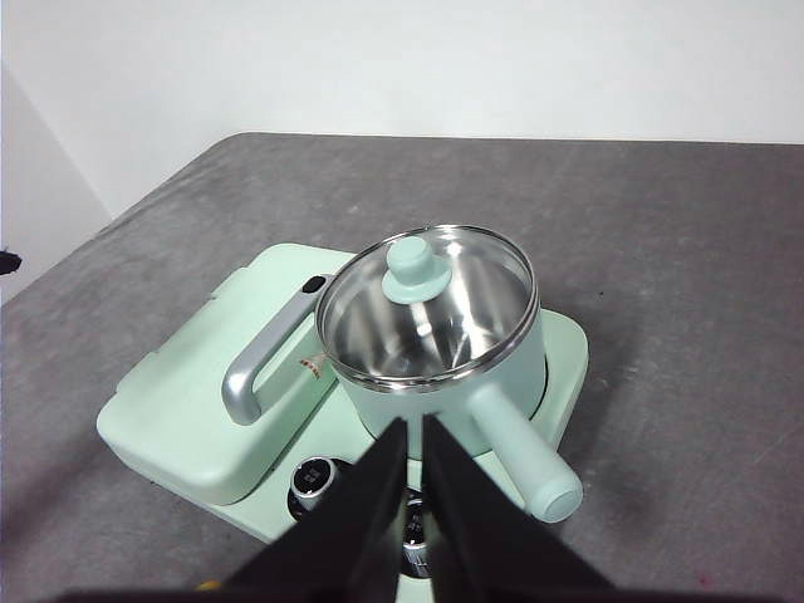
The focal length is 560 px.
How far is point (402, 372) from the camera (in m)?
0.375
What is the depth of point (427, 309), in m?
0.375
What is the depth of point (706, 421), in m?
0.428
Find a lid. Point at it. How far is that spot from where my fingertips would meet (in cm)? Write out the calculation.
Where the fingertips would meet: at (416, 435), depth ≈ 12.3 cm
Lid: at (436, 302), depth ≈ 37.3 cm
Forward = object depth - fingertip depth = 37.3 - 12.3 = 25.0 cm
Right of the fingertips ≈ 1.5 cm
Down from the fingertips ≈ -2.8 cm
Distance = √(forward² + right² + down²) = √(25.0² + 1.5² + (-2.8)²) = 25.2 cm
